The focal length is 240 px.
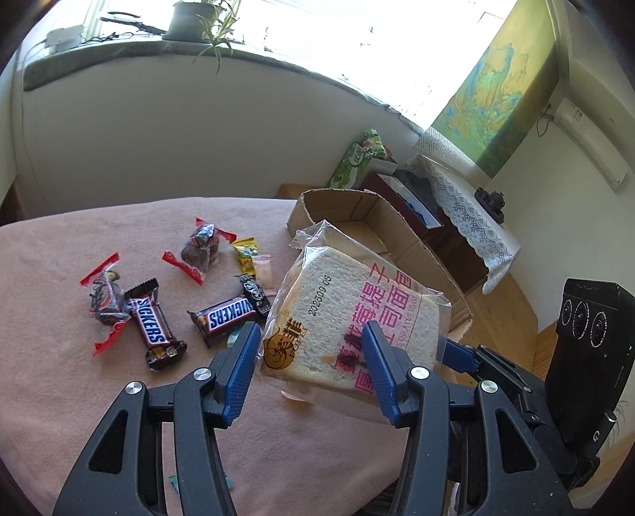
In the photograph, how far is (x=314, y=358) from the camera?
0.111 m

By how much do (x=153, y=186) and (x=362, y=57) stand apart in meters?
0.795

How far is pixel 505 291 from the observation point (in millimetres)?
1364

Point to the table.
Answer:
(60, 246)

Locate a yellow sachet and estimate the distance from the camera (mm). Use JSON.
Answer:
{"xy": [246, 254], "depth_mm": 272}

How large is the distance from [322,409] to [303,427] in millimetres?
27

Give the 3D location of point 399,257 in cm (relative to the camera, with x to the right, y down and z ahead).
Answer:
(14.0, -1.2, 38.2)

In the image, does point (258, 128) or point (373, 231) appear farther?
point (258, 128)

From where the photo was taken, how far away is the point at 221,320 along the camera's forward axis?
20.0 cm

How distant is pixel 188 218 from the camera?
0.276m

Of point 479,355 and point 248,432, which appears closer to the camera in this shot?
point 479,355

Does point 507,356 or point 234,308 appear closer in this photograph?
point 234,308

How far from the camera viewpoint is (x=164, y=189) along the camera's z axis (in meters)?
0.627

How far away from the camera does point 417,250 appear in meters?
0.355

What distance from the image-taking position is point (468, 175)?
56.54 inches

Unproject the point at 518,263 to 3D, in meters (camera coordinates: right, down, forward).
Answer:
(1.913, -0.009, 1.678)

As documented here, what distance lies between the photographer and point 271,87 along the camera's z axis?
54.0 centimetres

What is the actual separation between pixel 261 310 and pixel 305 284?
12.3cm

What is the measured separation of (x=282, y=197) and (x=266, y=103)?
1.220ft
